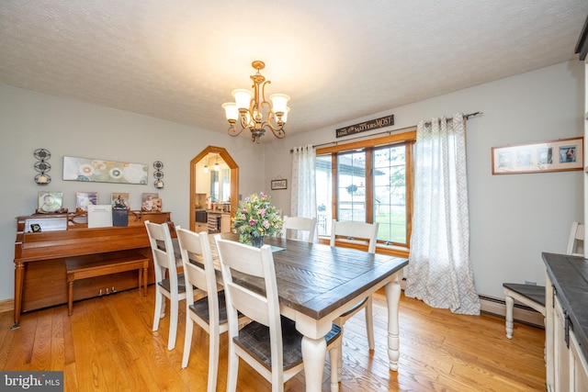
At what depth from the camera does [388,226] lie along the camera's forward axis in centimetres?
338

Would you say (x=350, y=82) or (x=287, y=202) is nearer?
(x=350, y=82)

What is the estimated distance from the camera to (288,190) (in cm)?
450

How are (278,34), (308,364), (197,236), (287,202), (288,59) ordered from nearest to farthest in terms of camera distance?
(308,364) → (197,236) → (278,34) → (288,59) → (287,202)

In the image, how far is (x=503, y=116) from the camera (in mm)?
2430

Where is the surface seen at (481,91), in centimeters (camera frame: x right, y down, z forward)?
(203, -113, 254)

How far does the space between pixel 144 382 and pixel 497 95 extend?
156 inches

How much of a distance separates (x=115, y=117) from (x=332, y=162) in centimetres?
323

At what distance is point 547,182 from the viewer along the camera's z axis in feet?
7.29

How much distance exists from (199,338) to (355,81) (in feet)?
9.48

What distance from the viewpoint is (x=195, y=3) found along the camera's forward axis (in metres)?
1.46

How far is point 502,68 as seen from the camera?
2227mm

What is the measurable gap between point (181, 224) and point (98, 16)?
9.29 feet

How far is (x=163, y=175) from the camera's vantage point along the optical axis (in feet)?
11.9

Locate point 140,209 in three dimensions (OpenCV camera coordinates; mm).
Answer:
(-2208, 198, 3375)

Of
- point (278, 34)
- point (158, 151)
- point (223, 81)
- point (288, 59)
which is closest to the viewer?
point (278, 34)

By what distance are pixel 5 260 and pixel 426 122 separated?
199 inches

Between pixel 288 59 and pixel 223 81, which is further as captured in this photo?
pixel 223 81

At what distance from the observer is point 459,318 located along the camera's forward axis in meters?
2.43

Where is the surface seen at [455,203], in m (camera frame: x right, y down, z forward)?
(1.81, 0.08, 2.64)

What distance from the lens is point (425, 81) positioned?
2.46 meters

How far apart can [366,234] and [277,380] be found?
1378 millimetres

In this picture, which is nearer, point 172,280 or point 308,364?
point 308,364
